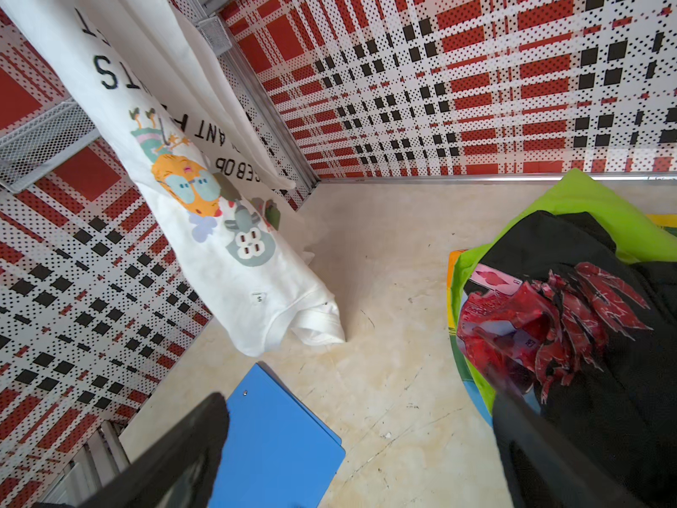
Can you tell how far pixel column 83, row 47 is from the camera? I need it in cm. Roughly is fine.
26 cm

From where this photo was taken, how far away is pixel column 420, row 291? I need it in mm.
467 mm

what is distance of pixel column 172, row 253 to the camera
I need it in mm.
693 mm

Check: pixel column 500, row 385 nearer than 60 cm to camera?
Yes

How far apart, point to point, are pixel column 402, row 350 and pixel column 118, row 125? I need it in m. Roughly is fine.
0.41 m

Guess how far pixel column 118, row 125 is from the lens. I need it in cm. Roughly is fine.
28 cm

